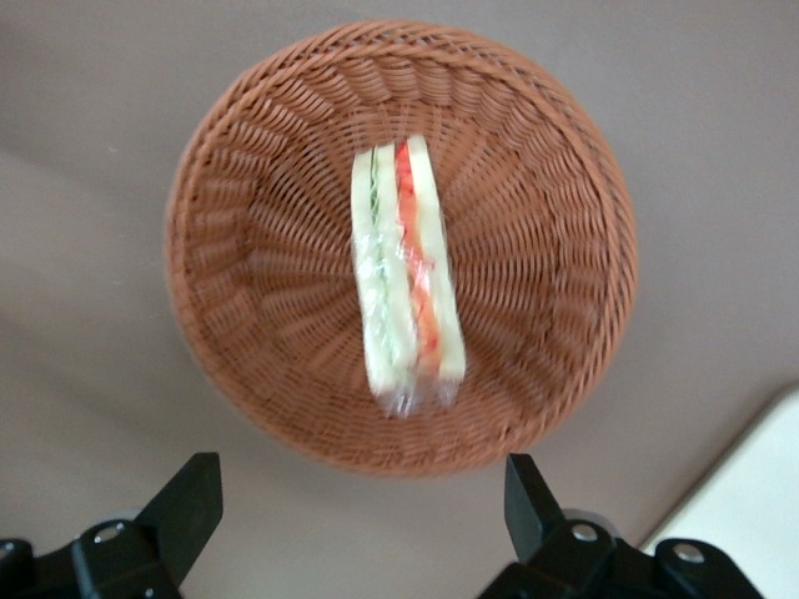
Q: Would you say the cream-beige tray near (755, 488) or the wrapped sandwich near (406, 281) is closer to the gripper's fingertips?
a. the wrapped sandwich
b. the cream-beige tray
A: a
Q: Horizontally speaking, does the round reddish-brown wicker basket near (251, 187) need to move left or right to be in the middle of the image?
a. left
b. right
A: b
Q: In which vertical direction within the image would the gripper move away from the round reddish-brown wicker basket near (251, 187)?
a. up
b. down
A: b
